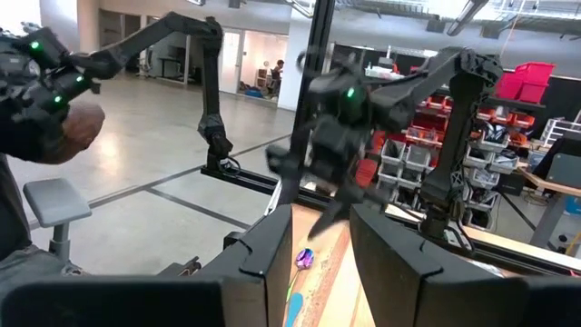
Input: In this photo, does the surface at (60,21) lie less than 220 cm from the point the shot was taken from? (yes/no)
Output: no
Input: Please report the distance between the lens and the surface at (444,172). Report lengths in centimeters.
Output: 62
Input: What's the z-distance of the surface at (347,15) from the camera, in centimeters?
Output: 438
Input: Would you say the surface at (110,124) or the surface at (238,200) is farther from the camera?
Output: surface at (110,124)
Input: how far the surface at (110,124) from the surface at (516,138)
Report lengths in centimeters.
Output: 423
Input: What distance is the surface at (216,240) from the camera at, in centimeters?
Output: 188
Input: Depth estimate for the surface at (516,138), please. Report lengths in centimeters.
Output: 189
